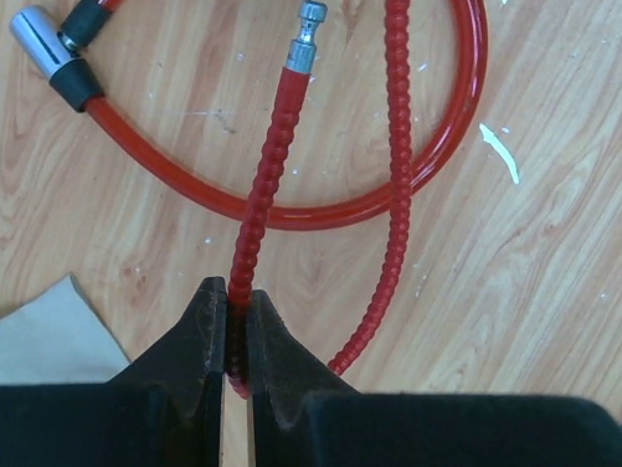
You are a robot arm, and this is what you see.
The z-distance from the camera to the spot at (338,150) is 28.5 centimetres.
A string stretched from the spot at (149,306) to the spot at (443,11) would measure 23.1 centimetres.
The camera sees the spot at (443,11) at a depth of 26.3 centimetres.
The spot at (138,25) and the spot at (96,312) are 17.8 centimetres apart.
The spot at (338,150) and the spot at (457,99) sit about 6.2 centimetres from each other.
